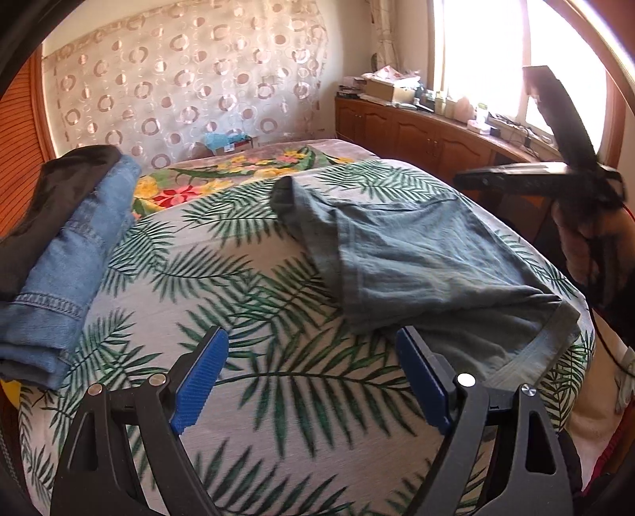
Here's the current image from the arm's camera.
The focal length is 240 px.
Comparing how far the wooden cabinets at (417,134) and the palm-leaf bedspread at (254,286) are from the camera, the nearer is the palm-leaf bedspread.
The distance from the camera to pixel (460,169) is 1.120 metres.
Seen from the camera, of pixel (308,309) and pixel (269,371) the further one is pixel (308,309).
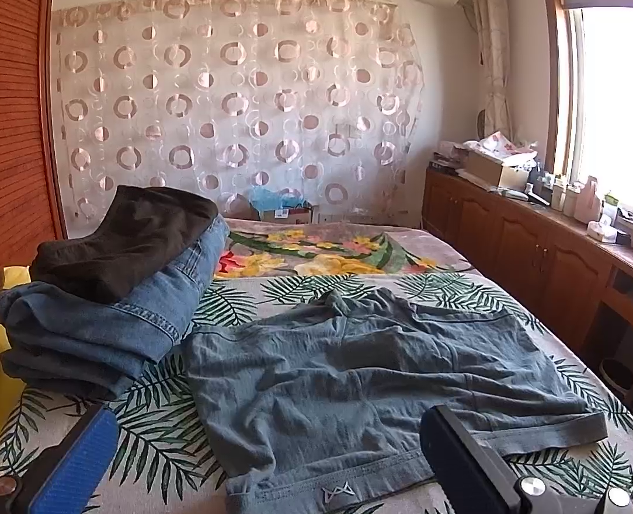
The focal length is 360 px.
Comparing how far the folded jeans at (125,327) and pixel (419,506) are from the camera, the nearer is pixel (419,506).
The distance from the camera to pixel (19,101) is 0.759 metres.
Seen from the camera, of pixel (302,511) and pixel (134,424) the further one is pixel (134,424).
